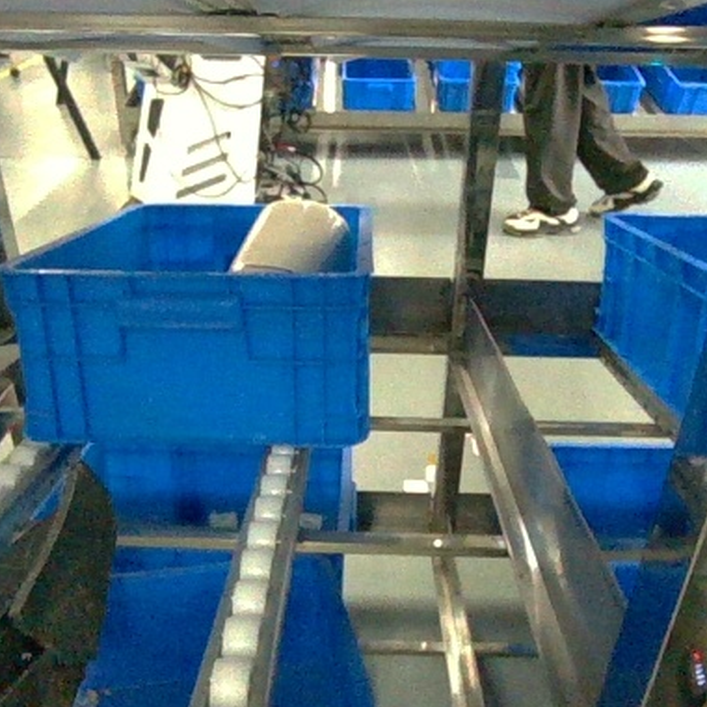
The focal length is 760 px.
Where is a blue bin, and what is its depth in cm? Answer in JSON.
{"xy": [149, 348], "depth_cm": 65.0}
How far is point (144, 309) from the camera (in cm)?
63.5
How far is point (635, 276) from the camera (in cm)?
89.3
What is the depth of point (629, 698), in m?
0.332
